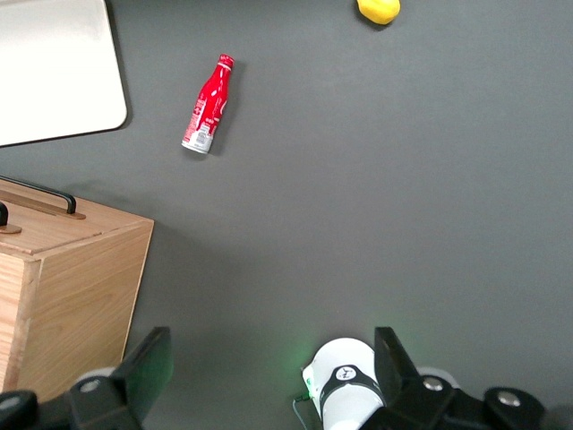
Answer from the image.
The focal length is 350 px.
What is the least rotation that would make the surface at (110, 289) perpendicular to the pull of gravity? 89°
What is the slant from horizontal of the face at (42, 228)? 90°
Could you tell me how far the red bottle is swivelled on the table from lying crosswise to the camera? 70°
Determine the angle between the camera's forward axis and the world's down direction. 8°
